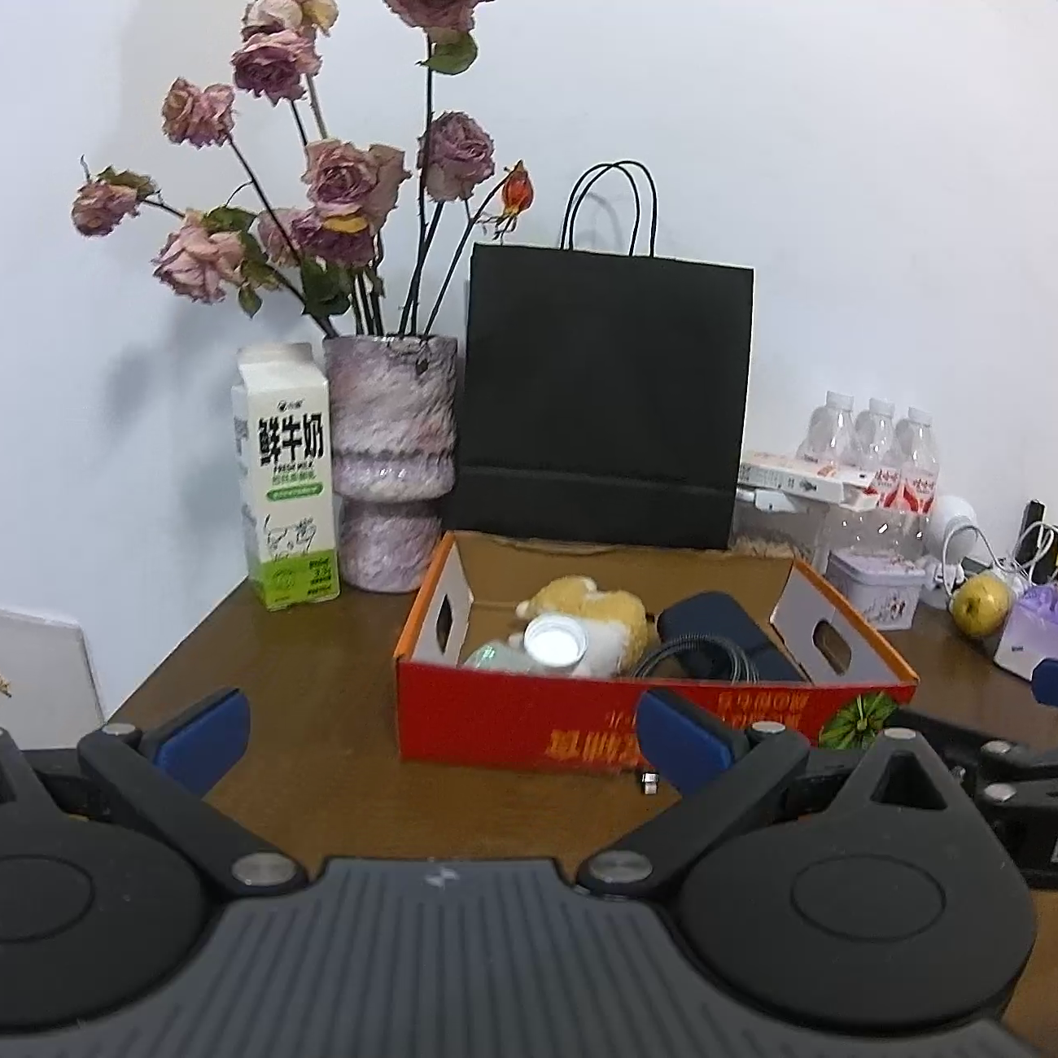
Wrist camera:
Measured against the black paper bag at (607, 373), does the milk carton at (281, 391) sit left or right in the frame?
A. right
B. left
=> B. left
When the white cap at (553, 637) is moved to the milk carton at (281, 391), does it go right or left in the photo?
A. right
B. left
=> B. left
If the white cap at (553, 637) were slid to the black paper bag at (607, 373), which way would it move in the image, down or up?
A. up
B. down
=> A. up
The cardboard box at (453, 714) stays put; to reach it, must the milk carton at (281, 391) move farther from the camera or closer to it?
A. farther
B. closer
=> B. closer
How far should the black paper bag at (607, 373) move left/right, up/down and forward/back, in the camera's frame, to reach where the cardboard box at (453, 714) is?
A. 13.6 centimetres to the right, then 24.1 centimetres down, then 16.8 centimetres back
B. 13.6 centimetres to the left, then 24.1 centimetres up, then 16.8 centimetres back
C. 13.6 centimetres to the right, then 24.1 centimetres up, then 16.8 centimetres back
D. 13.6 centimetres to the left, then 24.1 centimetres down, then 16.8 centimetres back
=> D. 13.6 centimetres to the left, then 24.1 centimetres down, then 16.8 centimetres back
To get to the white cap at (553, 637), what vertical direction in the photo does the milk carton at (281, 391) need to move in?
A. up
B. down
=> B. down
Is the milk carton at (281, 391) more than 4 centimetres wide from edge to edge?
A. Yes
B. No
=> A. Yes
